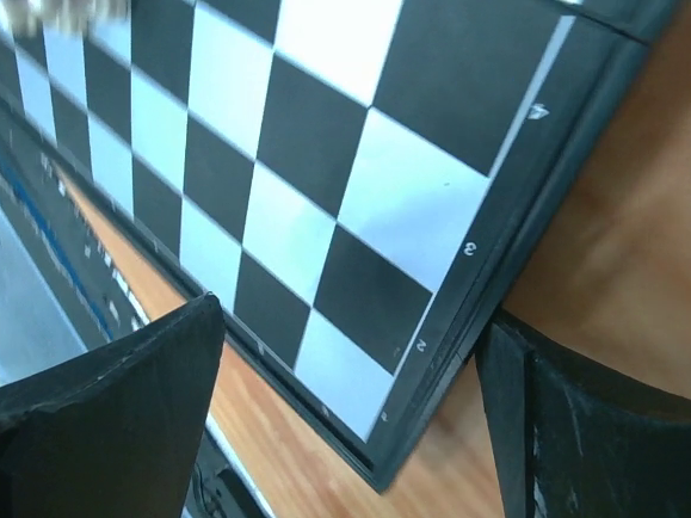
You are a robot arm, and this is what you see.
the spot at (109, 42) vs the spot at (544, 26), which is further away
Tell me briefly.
Farther: the spot at (109, 42)
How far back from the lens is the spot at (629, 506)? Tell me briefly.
61 millimetres from the camera.
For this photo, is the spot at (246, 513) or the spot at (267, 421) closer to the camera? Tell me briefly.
The spot at (267, 421) is nearer the lens.
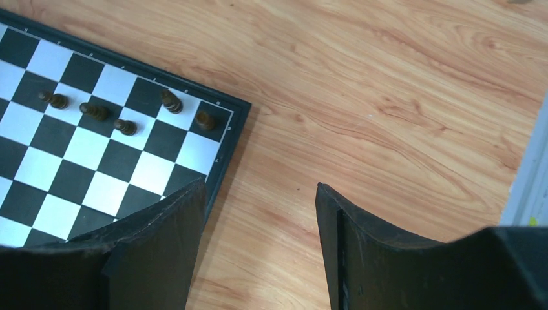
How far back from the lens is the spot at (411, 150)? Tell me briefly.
320 millimetres from the camera.
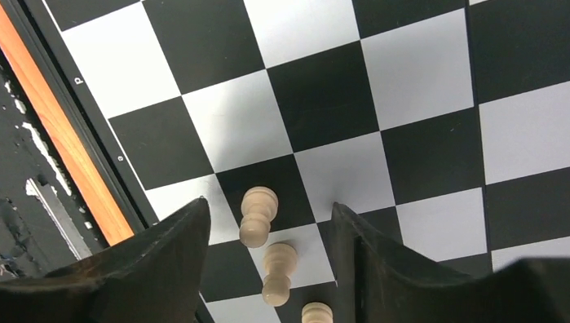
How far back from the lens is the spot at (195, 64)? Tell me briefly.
132 millimetres from the camera.
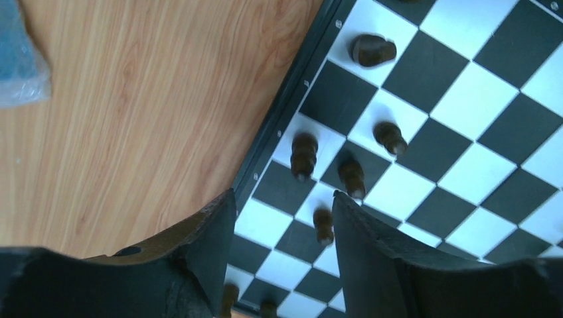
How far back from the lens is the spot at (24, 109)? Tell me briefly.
205 millimetres from the camera.
